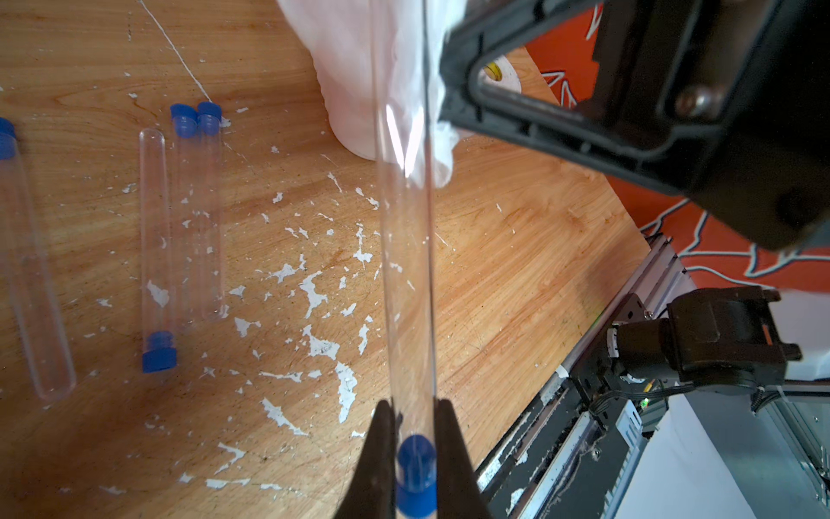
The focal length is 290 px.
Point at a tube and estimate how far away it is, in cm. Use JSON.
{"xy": [157, 273], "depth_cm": 19.3}
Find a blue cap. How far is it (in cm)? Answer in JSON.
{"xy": [160, 355], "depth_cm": 17.4}
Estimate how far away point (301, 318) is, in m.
0.224
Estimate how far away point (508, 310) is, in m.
0.322
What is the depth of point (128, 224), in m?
0.194
